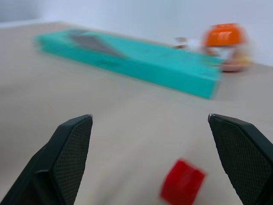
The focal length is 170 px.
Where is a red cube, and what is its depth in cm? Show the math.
Location: (182, 187)
Opposite edges: (166, 176), (198, 191)
Size in the image = √((198 - 166)² + (191 - 176)²) = 35 px
True size ≈ 2.9 cm
Distance = focal length × true size / size in the image = 170 × 2.9 / 35 = 14.1 cm
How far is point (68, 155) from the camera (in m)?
0.067
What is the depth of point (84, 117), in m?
0.090
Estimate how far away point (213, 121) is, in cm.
9.6
